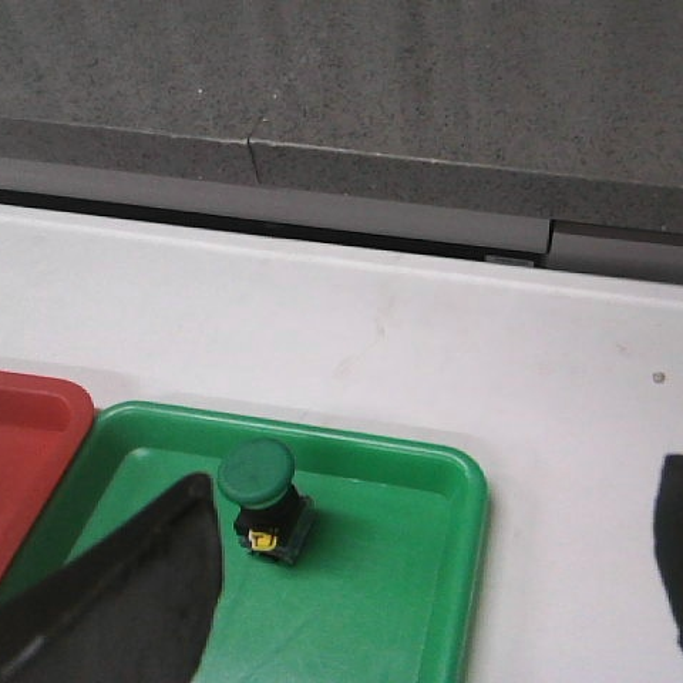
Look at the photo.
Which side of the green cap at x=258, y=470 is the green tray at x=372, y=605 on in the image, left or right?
right

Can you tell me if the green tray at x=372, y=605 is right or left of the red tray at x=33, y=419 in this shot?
right

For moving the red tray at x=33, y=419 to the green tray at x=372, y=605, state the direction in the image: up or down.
down

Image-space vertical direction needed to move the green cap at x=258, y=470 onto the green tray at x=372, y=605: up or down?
down

